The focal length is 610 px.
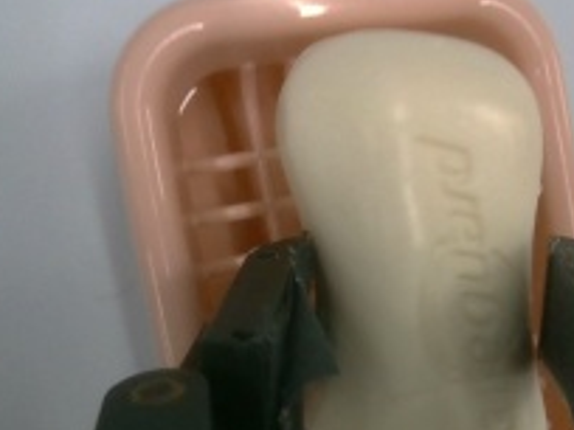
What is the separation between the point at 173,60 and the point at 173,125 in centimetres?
1.2

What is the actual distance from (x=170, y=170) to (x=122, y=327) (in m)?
0.038

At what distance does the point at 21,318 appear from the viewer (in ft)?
0.425

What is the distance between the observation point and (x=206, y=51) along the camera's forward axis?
12.1 cm

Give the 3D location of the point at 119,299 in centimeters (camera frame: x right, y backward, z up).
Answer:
(-3.4, -13.3, -1.8)

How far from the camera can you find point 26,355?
0.130 meters

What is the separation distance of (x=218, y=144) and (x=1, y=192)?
0.141ft

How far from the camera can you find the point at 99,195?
0.433ft

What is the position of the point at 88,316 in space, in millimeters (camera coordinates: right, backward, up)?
(-40, -132, -21)

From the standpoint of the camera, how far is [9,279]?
0.129 m

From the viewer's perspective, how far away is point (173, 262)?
0.116m

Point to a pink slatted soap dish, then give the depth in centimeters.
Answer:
(147, 119), 11.5 centimeters

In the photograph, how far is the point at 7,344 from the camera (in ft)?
0.424

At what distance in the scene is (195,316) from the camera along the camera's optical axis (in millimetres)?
118

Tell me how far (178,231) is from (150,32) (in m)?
0.037
